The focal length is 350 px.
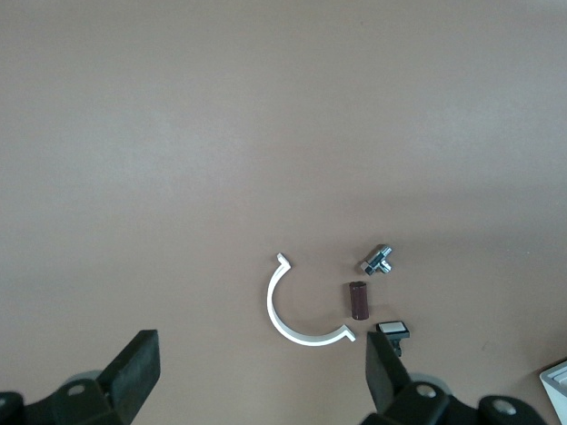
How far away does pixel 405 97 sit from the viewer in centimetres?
58.2

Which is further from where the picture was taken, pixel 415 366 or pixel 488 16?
pixel 415 366

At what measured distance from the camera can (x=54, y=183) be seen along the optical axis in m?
0.60

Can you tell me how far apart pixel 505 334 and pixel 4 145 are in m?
0.94

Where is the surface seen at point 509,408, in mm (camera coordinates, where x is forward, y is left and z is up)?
(93, -61, -53)

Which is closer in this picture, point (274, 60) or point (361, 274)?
point (274, 60)

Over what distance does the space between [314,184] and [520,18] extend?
0.42 metres

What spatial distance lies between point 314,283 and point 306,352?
0.13 m

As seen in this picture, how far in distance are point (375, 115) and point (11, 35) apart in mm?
604

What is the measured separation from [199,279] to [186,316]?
0.07m

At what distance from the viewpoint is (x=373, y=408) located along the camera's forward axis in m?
0.64

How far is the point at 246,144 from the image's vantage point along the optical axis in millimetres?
590

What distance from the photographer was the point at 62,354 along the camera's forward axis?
0.63 metres

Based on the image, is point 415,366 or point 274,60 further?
point 415,366

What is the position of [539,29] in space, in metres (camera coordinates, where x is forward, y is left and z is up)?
(0.570, -0.414, 0.296)

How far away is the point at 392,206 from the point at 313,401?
1.263 ft

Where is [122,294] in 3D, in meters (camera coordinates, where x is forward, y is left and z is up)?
(0.619, 0.286, -0.146)

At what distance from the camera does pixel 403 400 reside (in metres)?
0.10

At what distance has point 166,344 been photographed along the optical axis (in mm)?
630

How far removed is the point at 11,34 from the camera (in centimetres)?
57.0

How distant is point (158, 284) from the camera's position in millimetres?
617
